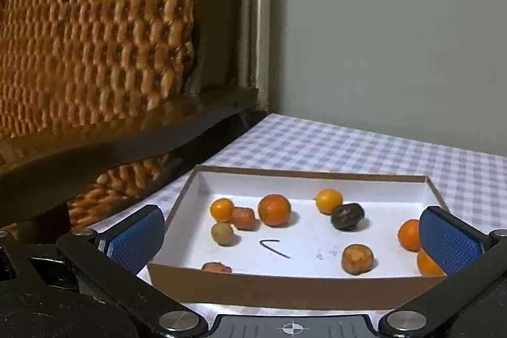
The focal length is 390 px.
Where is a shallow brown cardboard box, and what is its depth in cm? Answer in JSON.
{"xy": [293, 289], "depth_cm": 33.5}
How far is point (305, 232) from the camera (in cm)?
46.5
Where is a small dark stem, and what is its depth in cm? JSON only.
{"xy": [283, 253], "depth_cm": 42.6}
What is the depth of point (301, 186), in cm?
52.9
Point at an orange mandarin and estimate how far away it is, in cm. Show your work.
Location: (274, 210)
Edges: (257, 210), (291, 210)
Span in the image = 291 − 257 = 34 px
Physical span ≈ 4.2 cm
Depth = focal length × physical span / span in the image = 390 × 4.2 / 34 = 48.2 cm
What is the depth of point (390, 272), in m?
0.396
